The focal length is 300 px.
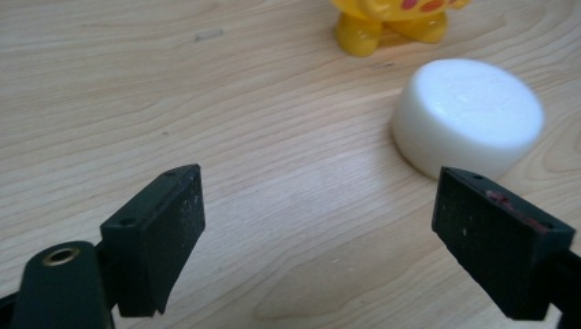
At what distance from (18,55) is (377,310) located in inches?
10.04

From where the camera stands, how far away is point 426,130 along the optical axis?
0.463 feet

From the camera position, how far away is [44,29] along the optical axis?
205mm

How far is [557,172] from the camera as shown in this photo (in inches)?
6.51

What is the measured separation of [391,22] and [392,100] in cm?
8.1

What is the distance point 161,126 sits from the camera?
0.17 metres

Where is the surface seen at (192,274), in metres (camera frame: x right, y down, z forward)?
(-0.040, 0.046, 0.123)

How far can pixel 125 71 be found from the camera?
187 millimetres

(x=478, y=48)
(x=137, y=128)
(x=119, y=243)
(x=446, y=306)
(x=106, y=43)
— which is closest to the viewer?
(x=119, y=243)

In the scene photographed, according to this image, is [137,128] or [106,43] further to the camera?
[106,43]

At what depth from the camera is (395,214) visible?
0.474ft

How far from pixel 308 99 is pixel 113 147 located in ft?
0.37

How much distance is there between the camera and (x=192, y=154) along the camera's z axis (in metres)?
0.16

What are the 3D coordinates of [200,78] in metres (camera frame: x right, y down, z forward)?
(-0.056, -0.054, 0.188)

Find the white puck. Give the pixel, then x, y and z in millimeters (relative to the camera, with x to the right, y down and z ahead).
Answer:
[470, 115], at (84, -22, 136)

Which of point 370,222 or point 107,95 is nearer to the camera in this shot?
point 370,222

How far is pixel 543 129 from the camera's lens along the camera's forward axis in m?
0.18
